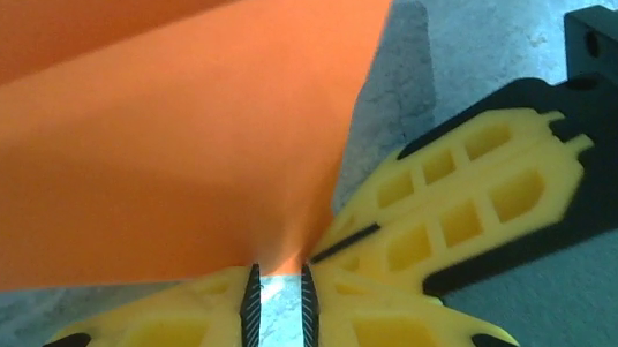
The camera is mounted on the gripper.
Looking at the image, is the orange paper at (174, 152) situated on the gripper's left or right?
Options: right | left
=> left
